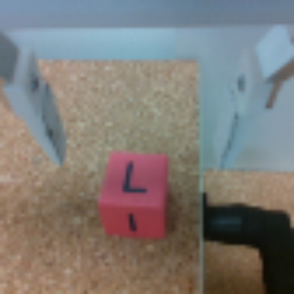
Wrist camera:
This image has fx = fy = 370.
Operator: the pink-red cube at [134, 197], width
Robot: ~3.2 cm
Operator: i need the depth for the pink-red cube at [134, 197]
Robot: ~18.5 cm
